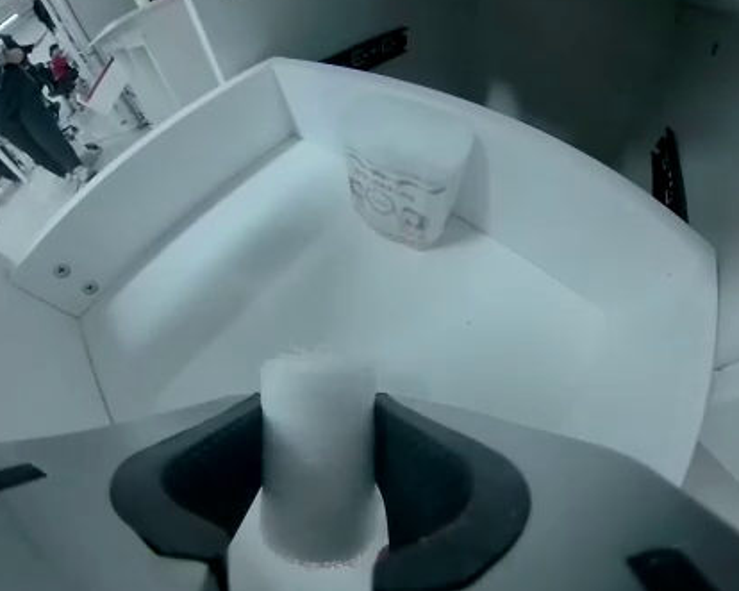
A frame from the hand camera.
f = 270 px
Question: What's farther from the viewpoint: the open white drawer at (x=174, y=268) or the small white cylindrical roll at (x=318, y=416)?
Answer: The open white drawer

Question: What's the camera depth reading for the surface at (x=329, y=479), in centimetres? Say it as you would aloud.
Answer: Nine centimetres

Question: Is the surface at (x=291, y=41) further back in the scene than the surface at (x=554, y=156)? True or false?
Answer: True

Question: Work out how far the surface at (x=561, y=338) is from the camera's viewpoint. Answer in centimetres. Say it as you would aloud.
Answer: Seventeen centimetres

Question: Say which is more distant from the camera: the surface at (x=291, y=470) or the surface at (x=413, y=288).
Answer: The surface at (x=413, y=288)

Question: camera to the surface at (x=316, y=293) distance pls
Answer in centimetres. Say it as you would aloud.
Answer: Nineteen centimetres

